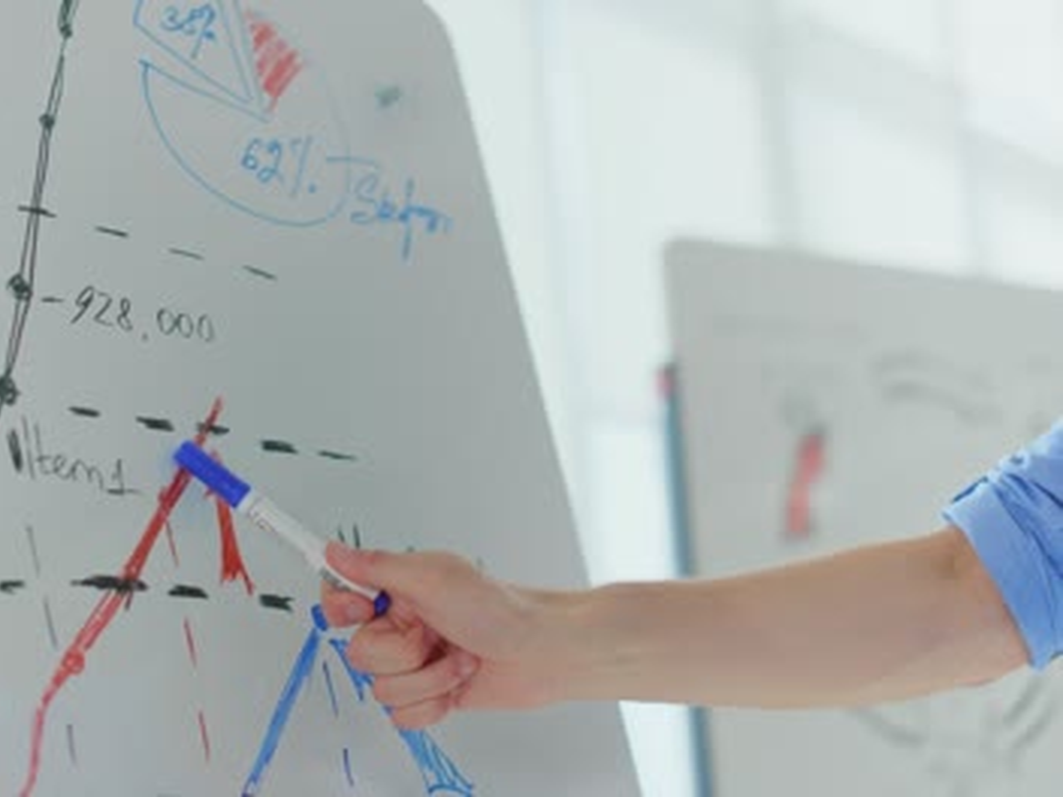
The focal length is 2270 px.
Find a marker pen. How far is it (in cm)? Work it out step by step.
Location: (270, 517)
Opposite edges: (179, 448), (388, 608)
Span in pixels = √((388 - 179)² + (608 - 448)²) = 263 px
True span ≈ 12.5 cm
Distance = focal length · true span / span in pixels = 2270 · 12.5 / 263 = 107.9 cm
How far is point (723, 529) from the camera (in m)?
1.531
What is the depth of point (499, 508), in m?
1.211
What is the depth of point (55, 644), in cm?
102.0
